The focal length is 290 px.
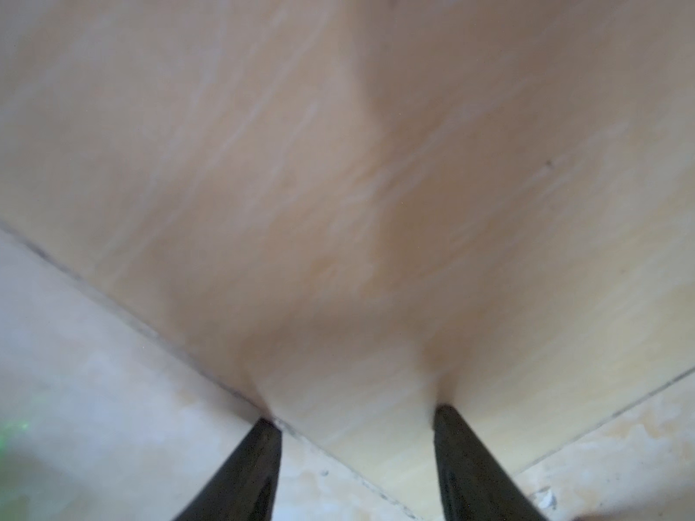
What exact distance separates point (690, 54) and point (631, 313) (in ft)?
0.225

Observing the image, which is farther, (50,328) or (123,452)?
(123,452)

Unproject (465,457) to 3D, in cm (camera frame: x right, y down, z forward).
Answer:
(2.9, 4.5, 7.1)

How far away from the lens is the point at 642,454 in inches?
5.30

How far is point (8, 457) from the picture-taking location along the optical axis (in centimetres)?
8.8

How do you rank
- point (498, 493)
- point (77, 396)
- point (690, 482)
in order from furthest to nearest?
point (690, 482) > point (77, 396) > point (498, 493)

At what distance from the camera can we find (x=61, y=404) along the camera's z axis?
0.082m

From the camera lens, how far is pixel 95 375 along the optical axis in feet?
0.261

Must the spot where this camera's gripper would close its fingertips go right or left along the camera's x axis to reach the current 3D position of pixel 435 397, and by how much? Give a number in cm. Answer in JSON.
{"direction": "right", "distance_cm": 2.7}

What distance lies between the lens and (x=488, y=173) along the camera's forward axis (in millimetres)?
67

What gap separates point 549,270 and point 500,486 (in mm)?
53

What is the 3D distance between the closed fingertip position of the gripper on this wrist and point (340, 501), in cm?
4.7

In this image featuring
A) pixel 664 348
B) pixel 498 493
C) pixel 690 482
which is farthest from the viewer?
pixel 690 482

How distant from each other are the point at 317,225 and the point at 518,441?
0.117 metres

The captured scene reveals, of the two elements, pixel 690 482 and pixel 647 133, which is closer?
pixel 647 133

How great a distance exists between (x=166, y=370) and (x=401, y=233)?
7.2 centimetres

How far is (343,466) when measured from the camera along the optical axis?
4.29 inches

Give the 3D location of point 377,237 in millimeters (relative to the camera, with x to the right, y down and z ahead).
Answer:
(7, -5, 72)

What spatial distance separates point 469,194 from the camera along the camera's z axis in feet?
0.226

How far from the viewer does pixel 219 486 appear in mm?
64

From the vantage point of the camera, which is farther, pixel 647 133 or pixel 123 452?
pixel 123 452

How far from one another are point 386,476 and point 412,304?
0.076 meters

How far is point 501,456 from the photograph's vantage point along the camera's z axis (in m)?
0.119

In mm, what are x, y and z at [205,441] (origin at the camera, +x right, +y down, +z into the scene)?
(-45, 54, 95)

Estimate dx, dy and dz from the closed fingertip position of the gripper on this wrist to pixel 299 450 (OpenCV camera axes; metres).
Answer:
(-0.020, 0.012, 0.006)

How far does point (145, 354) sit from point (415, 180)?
0.080 meters

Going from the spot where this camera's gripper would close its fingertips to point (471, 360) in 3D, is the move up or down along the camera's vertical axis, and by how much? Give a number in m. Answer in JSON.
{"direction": "up", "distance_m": 0.019}
